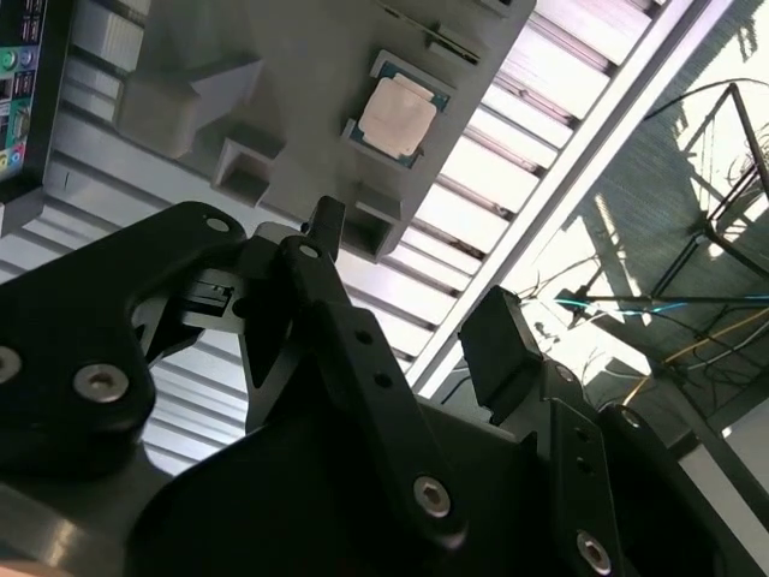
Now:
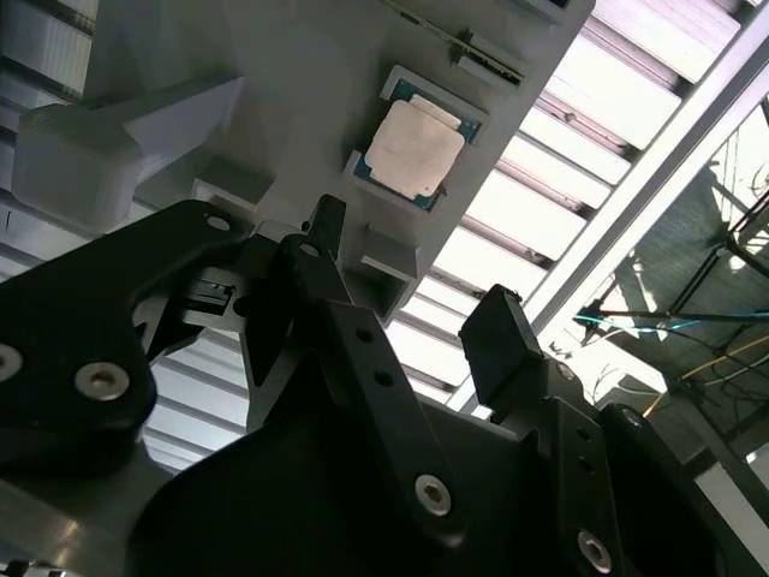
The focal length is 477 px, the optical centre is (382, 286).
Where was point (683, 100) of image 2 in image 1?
[611, 79]
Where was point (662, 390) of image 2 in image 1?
[647, 372]
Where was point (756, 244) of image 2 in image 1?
[733, 232]
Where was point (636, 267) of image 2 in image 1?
[620, 254]
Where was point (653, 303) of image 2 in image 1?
[637, 289]
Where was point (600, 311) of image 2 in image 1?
[587, 297]
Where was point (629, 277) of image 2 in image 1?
[613, 263]
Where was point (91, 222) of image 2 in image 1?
[168, 149]
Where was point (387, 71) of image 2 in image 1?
[375, 54]
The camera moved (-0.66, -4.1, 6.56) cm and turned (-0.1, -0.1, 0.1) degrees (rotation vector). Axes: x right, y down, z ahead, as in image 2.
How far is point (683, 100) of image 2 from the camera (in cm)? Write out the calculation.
In image 1: (611, 79)
Lens distortion: small
Without the rotation = (611, 79) rotated by (0.1, 0.1, -0.1) degrees = (612, 77)
Parallax in x = 612 − 683 = -71 px
Pixels from centre = 612 − 382 = 230 px
Depth = (focal length × move right − pixels from centre × move ahead) ÷ parallax = (477 × (-0.66) − 230 × 6.56) ÷ (-71) = (-314.82 − 1508.8) ÷ (-71) = -1823.62 ÷ (-71) = 25.7 cm
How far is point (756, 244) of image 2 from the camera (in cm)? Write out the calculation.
In image 1: (733, 232)
Lens distortion: small
Without the rotation = (733, 232) rotated by (0.1, 0.1, -0.1) degrees = (734, 230)
Parallax in x = 734 − 756 = -22 px
Pixels from centre = 734 − 382 = 352 px
Depth = (focal length × move right − pixels from centre × move ahead) ÷ parallax = (477 × (-0.66) − 352 × 6.56) ÷ (-22) = (-314.82 − 2309.12) ÷ (-22) = -2623.94 ÷ (-22) = 119.3 cm
